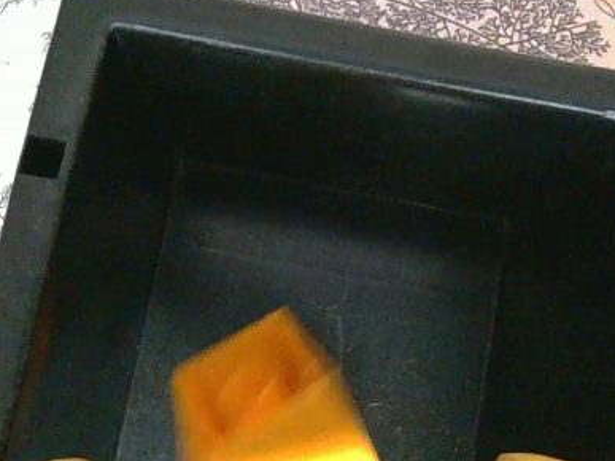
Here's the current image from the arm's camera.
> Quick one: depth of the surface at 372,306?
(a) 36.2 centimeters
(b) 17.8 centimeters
b
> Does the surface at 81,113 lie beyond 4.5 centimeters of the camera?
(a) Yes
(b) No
a
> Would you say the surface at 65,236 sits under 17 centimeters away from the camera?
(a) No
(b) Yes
b
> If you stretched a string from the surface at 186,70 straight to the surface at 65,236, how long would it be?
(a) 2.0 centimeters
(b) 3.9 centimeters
b
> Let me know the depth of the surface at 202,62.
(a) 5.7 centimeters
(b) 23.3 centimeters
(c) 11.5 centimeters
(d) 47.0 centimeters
c
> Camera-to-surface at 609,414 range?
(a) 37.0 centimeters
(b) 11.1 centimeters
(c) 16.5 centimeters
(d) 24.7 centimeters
b
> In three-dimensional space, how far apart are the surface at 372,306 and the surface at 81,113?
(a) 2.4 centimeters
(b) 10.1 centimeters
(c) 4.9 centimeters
b
